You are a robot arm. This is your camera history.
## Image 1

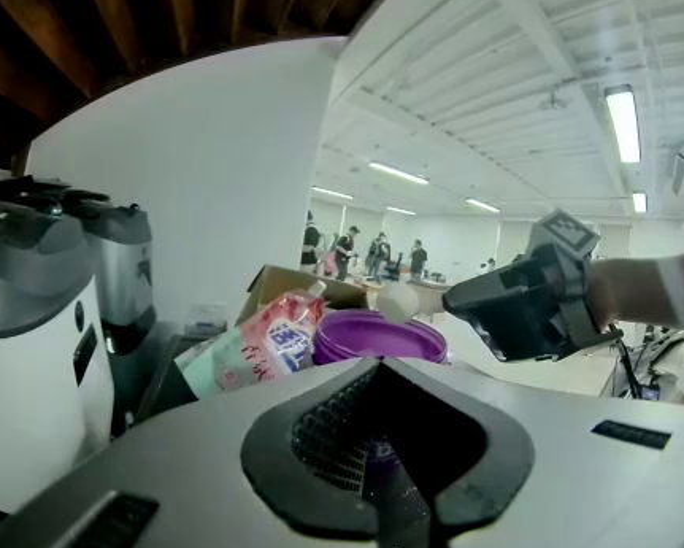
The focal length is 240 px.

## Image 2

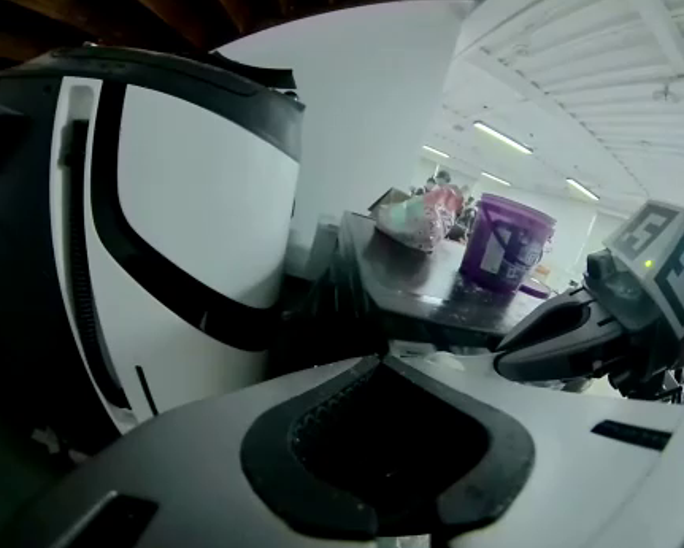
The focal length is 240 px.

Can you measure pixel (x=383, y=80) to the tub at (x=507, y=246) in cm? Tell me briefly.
The distance from pixel (x=383, y=80) to the tub at (x=507, y=246) is 146.1 cm.
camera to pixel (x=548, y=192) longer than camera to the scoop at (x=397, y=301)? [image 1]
Yes
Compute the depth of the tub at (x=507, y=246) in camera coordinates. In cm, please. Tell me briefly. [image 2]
The depth of the tub at (x=507, y=246) is 36.7 cm.
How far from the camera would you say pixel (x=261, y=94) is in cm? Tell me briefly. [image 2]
The distance between the lens and pixel (x=261, y=94) is 29.6 cm.
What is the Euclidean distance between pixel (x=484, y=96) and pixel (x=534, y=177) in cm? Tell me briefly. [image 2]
The vector from pixel (x=484, y=96) to pixel (x=534, y=177) has a length of 253.4 cm.
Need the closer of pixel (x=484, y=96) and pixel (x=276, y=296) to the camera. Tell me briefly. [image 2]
Weighing pixel (x=484, y=96) against pixel (x=276, y=296) for camera distance, the nearer is pixel (x=276, y=296).
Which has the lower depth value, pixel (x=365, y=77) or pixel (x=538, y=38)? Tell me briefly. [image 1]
Weighing pixel (x=365, y=77) against pixel (x=538, y=38) for camera distance, the nearer is pixel (x=538, y=38).
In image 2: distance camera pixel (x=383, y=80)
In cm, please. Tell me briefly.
From the lens, pixel (x=383, y=80) is about 121.3 cm away.
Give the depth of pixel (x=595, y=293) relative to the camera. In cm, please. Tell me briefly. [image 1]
Along the camera's viewing axis, pixel (x=595, y=293) is 15.6 cm out.
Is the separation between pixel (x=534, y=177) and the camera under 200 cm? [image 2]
No
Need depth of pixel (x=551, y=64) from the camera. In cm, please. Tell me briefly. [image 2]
The estimated depth of pixel (x=551, y=64) from the camera is 116.4 cm.
